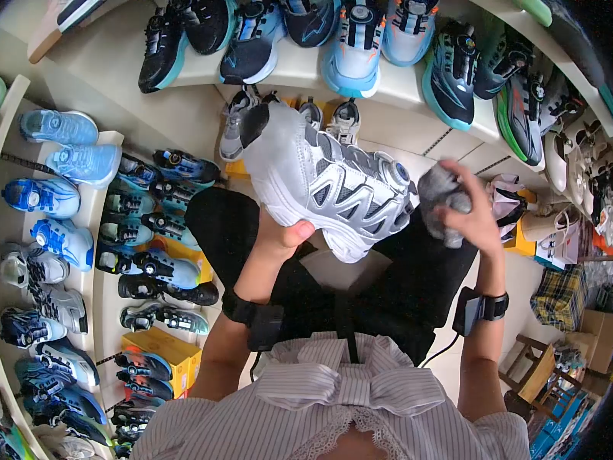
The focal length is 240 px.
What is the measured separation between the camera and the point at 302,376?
0.643 feet

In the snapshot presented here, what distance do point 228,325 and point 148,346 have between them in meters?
0.798

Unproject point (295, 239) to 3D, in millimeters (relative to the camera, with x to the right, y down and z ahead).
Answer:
(-10, 8, 204)

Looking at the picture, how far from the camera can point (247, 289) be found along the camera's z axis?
0.277 m

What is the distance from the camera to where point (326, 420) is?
0.155 m

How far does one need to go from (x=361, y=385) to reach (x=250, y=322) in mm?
159

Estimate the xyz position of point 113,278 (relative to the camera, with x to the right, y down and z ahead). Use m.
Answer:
(-0.713, 0.181, 0.647)

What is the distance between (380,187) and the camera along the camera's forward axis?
210 mm

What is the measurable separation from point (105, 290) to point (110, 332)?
190 millimetres

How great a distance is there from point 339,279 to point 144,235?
2.118 feet

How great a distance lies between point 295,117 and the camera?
0.158 meters

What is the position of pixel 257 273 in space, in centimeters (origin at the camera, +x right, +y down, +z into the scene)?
(-5.7, 5.1, 26.9)

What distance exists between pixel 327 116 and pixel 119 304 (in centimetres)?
104.9

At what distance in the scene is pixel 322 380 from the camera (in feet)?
0.637

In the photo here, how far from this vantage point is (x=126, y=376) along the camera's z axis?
559 millimetres

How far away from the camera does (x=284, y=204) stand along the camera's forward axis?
0.617ft

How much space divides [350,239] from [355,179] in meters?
0.098

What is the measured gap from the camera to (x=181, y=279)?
25.43 inches
